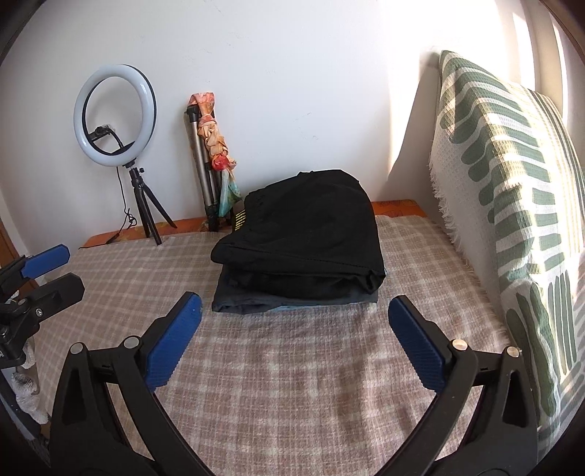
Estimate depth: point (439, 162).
39.8 centimeters
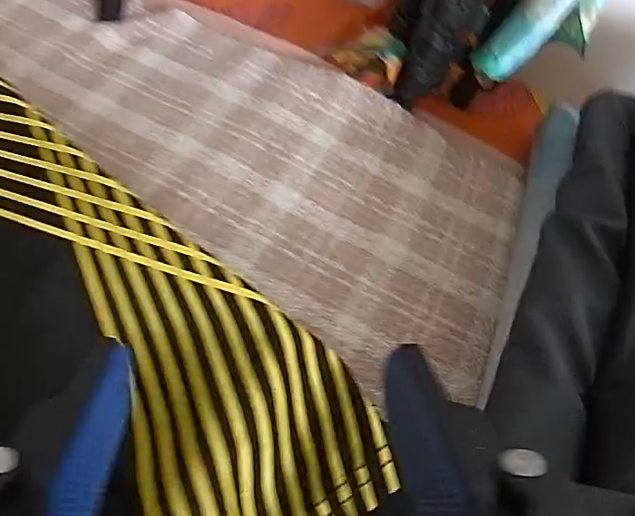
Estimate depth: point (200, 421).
14.2 centimeters
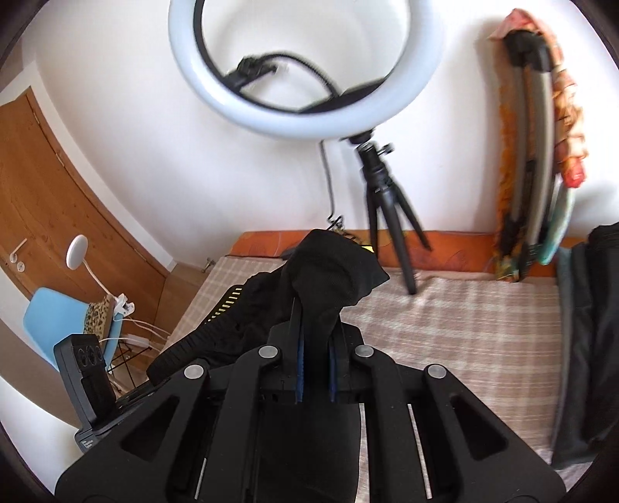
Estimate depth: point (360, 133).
21.5 centimeters
